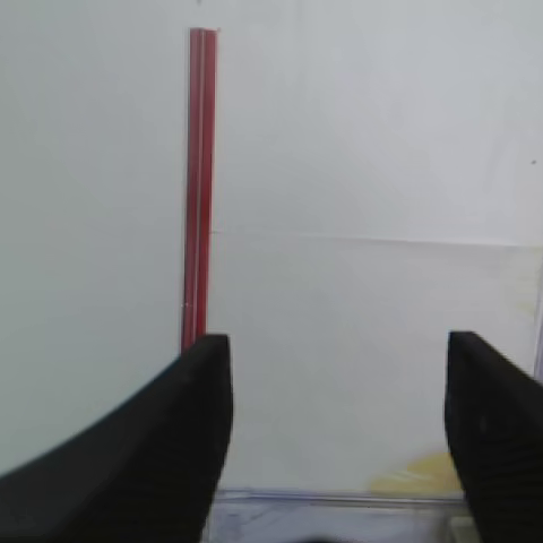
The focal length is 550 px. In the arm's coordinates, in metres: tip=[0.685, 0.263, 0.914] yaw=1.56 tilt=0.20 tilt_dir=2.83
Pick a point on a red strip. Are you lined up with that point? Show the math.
Red strip: pixel (203, 40)
Spot straight below the gripper: (318, 255)
Gap right in the image ≈ -0.046 m
Gap up in the image ≈ 0.091 m
Image right, in the arm's axes = (cos(yaw), sin(yaw)) = (cos(1.56), sin(1.56)) = (0.011, 1.000)
Image up, in the arm's axes = (-sin(yaw), cos(yaw)) = (-1.000, 0.011)
Move = gap right * image right + gap up * image up = -0.046 * (0.011, 1.000) + 0.091 * (-1.000, 0.011) = (-0.092, -0.045) m
Target = tip + move = (0.685, 0.263) + (-0.092, -0.045) = (0.593, 0.218) m
Length of the move = sqrt((-0.092)^2 + (-0.045)^2) = 0.102 m
Lined up (within 0.02 m)? 0.102 >= 0.02, so no
